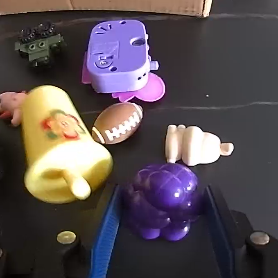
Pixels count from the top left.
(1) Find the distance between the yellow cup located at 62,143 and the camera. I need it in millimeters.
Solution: 104 mm
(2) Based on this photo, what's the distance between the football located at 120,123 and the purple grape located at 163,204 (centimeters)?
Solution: 5.2 cm
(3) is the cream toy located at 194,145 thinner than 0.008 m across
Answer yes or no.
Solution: no
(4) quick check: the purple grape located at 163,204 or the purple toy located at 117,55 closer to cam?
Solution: the purple grape
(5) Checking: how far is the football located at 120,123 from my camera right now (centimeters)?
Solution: 13.5 cm
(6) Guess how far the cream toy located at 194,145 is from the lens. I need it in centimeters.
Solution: 12.6 cm
